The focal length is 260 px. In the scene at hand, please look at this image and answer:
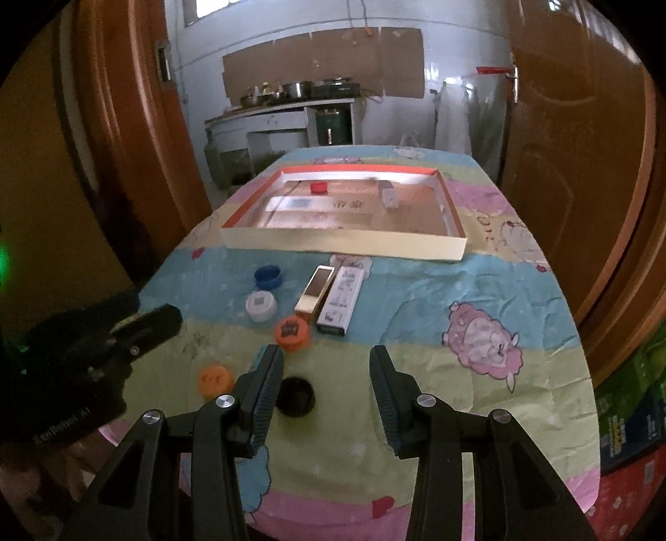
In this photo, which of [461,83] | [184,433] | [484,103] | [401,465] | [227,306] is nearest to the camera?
[184,433]

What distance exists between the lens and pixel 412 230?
311mm

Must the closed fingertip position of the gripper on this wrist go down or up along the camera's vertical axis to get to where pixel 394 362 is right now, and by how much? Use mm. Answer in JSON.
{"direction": "down", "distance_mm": 24}

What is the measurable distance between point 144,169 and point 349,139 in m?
1.666

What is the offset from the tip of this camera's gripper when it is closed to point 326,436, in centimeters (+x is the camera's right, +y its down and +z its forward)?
(-0.3, 6.6, 2.3)

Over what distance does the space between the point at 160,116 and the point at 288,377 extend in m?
0.394

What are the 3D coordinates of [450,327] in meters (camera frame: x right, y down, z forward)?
(0.105, 0.037, 0.204)

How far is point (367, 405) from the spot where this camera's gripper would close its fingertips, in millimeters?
67

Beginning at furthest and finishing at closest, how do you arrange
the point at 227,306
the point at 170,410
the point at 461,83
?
1. the point at 461,83
2. the point at 227,306
3. the point at 170,410

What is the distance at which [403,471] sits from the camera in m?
0.127

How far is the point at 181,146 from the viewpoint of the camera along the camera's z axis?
32.0 cm

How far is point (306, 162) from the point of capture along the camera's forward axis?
579mm

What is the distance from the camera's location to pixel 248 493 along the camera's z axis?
0.404ft

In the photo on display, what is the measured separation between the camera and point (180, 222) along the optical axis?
36.1 centimetres

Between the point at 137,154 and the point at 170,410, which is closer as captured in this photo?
the point at 170,410

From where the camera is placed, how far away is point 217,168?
6.535 feet

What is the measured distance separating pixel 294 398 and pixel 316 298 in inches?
3.61

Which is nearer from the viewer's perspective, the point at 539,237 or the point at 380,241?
the point at 380,241

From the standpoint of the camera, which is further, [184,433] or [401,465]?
[401,465]

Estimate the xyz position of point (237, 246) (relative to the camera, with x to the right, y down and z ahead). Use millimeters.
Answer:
(-118, -50, 319)

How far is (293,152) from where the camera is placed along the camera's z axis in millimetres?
675

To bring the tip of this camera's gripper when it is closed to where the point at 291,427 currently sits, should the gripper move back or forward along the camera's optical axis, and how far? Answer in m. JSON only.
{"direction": "forward", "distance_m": 0.030}

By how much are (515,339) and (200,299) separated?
1.056ft

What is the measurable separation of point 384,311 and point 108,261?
34.2cm

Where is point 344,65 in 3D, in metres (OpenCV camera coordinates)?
(0.131, -1.763, 1.506)

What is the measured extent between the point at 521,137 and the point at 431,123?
3.992 ft

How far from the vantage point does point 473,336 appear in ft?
0.636
